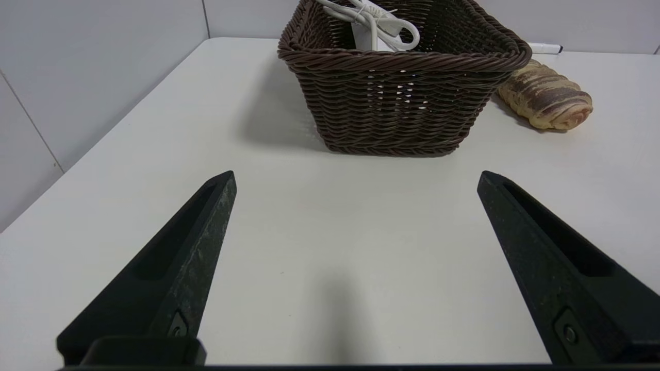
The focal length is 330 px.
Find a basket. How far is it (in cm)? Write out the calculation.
Pixel: (402, 97)
Endpoints: (297, 78), (508, 78)
Size in the image = 508 - 297 = 211 px
Physical size ≈ 16.5 cm
Distance = focal length × physical size / size in the image = 330 × 16.5 / 211 = 25.8 cm
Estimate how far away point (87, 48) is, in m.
0.338
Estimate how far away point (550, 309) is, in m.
0.082
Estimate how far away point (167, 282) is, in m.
0.070
